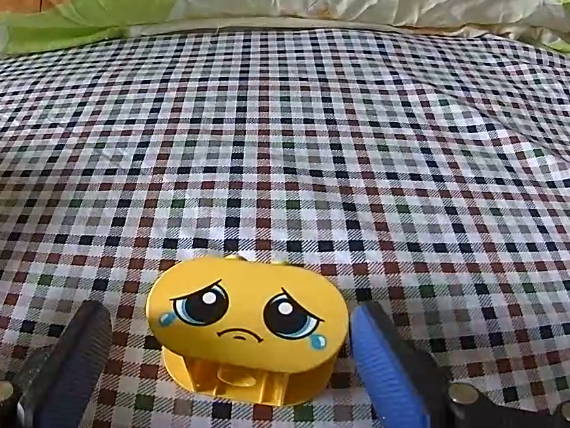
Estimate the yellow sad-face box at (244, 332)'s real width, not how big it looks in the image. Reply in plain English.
A gripper closing on the yellow sad-face box at (244, 332) needs an opening of about 5.8 centimetres.
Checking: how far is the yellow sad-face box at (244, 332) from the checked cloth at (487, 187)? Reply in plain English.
Between the yellow sad-face box at (244, 332) and the checked cloth at (487, 187), the distance is 16.4 centimetres.
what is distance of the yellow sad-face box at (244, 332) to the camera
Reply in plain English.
The range from the camera to the yellow sad-face box at (244, 332) is 11.7 centimetres.
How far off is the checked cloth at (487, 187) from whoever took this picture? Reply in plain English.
The checked cloth at (487, 187) is at a depth of 19.8 centimetres.
